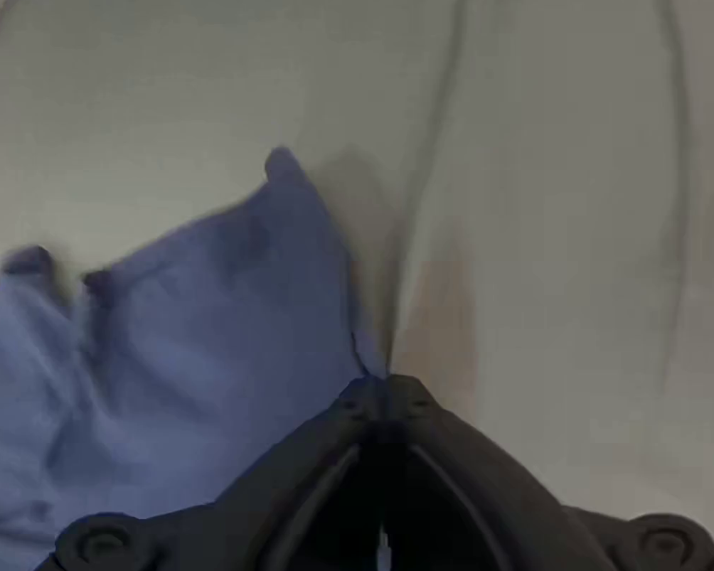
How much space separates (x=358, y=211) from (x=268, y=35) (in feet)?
0.521

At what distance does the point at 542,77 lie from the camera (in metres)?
0.187

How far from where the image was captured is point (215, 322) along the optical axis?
175mm

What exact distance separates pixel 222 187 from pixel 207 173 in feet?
0.052

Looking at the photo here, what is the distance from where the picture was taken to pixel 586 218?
16.1cm

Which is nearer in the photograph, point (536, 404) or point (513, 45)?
point (536, 404)

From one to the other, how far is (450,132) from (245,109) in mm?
121

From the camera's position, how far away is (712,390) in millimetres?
127

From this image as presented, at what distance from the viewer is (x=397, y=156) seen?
18.8cm

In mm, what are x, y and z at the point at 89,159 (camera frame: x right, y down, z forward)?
(-188, -79, 233)

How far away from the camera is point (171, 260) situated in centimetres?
19.1

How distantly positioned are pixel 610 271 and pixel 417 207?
0.301 ft

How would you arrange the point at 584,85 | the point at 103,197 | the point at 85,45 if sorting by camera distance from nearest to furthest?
the point at 584,85, the point at 103,197, the point at 85,45

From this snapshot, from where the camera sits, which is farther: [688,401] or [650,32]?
[650,32]

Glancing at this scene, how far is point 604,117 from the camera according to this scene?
17.3 centimetres

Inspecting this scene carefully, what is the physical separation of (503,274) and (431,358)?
0.046 meters

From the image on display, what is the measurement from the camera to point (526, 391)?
14.7cm

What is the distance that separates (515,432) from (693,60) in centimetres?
25.8

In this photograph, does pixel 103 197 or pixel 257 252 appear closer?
pixel 257 252

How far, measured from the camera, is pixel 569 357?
0.147m

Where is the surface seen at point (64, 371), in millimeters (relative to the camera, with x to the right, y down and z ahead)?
(-165, 55, 191)

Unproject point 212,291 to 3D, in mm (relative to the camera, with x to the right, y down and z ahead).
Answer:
(-66, 4, 179)

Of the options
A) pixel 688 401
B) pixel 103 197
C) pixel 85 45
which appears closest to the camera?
pixel 688 401
